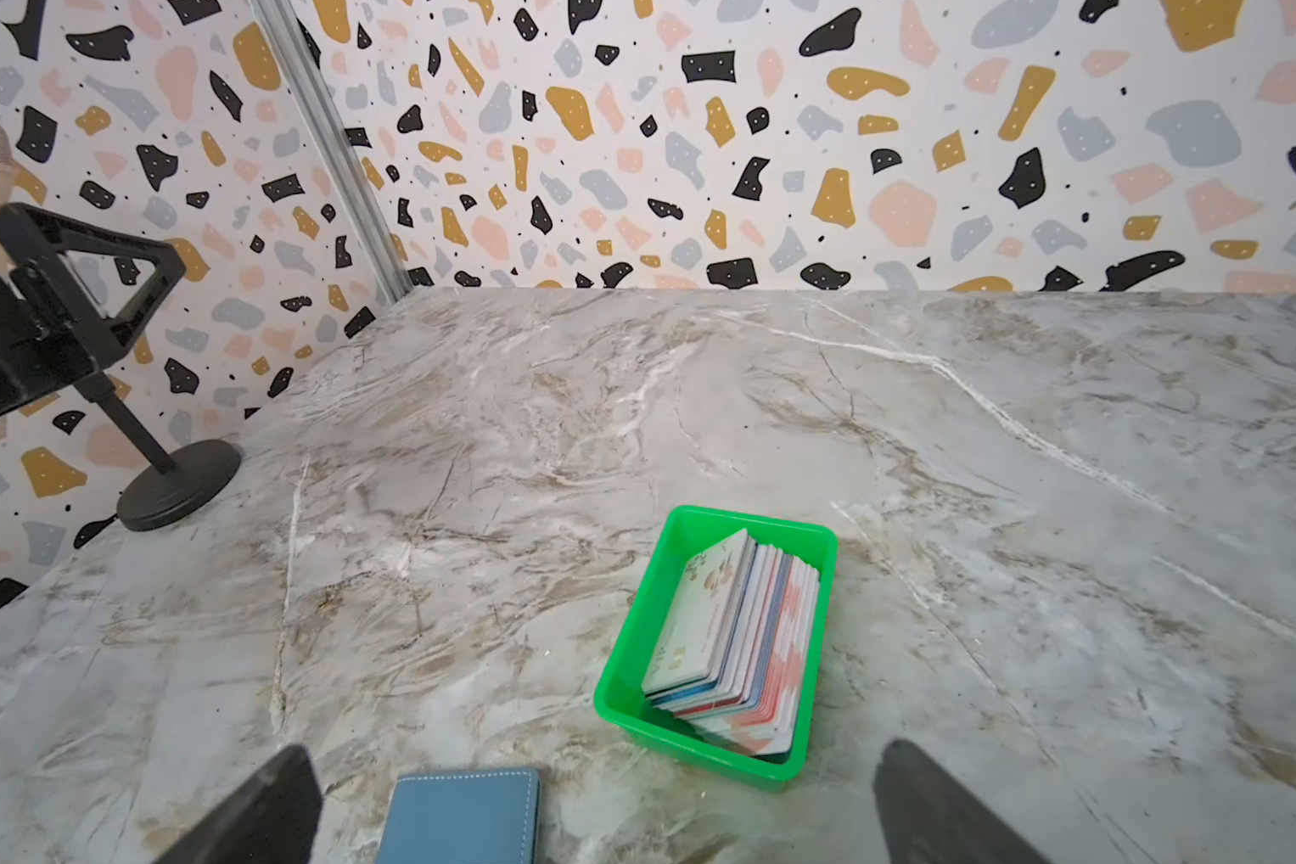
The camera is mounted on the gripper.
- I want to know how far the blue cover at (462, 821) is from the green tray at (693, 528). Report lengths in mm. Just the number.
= 189
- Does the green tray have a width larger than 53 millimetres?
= yes
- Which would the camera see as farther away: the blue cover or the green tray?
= green tray
